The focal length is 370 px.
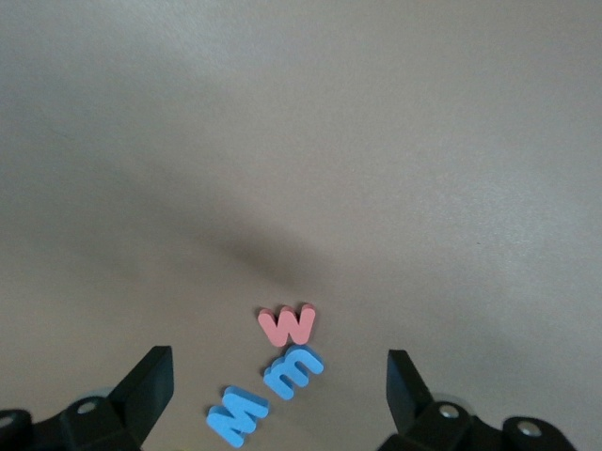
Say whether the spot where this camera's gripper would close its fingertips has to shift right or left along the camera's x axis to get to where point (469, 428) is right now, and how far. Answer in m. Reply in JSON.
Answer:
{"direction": "right", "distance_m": 0.056}

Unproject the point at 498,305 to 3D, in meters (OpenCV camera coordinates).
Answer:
(0.125, 0.049, 0.234)

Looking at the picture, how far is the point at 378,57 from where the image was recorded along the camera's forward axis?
203 mm

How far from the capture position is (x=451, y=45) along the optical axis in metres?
0.20

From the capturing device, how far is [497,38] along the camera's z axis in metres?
0.20

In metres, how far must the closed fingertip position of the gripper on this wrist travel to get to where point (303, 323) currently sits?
0.07

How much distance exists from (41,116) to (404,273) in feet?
0.78

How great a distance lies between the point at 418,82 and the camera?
20.6 centimetres

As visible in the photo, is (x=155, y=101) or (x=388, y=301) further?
(x=388, y=301)

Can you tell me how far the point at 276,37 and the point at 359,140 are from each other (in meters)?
0.07

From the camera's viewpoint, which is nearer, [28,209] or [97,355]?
[28,209]

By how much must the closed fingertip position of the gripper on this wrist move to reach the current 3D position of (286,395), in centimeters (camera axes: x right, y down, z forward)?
(-0.1, 4.8, 7.7)

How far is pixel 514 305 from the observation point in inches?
9.20

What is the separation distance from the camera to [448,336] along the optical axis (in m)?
0.24

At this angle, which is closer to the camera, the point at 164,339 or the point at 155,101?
the point at 155,101

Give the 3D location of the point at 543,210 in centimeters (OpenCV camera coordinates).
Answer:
(14.6, -1.1, 22.1)

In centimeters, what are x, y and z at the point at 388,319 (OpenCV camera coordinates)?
(5.5, 5.9, 23.6)

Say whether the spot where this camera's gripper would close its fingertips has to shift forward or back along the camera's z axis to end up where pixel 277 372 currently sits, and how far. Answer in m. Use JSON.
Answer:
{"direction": "forward", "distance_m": 0.073}

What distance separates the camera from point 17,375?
247 mm

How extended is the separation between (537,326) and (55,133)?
1.063ft

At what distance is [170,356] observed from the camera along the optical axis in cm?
14.9

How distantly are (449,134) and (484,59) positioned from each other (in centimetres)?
4.5

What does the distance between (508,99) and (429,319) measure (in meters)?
0.14

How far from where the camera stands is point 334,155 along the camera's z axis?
0.21 metres

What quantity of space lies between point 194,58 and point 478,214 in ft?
0.62
